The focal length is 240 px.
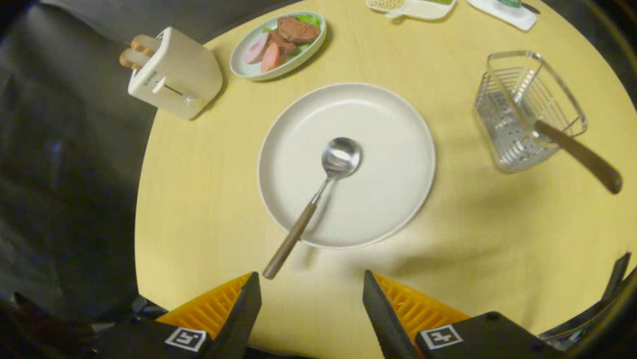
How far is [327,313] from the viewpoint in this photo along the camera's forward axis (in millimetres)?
244

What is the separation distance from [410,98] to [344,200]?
170 millimetres

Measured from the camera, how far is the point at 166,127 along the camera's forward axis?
50.3 centimetres

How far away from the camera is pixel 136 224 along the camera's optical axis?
470 mm

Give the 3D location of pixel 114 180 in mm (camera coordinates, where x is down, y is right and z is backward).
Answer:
(-1, -663, -574)

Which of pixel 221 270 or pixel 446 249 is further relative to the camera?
pixel 221 270

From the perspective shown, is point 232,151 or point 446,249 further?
point 232,151

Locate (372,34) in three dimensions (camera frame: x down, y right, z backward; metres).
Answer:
(-0.282, 0.091, -0.332)

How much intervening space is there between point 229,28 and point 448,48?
2.184ft

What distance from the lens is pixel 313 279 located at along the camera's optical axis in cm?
26.4

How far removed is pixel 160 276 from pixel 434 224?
1.704 feet

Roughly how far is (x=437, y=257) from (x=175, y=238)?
43.3 cm

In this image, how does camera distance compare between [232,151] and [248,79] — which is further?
[248,79]

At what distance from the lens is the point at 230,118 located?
1.313ft

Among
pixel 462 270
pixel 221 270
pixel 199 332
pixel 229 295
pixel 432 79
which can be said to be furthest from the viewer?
pixel 221 270

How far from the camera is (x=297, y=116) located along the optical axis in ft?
1.03

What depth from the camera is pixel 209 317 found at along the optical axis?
0.08 metres

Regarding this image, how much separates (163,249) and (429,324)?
49.4cm

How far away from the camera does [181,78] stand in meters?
0.35

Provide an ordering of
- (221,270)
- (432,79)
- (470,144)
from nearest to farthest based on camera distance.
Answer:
(470,144) < (432,79) < (221,270)

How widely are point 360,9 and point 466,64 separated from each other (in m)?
0.27

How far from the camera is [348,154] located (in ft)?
0.91

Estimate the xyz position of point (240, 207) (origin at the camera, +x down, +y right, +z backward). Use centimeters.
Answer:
(4.6, -11.4, -33.6)
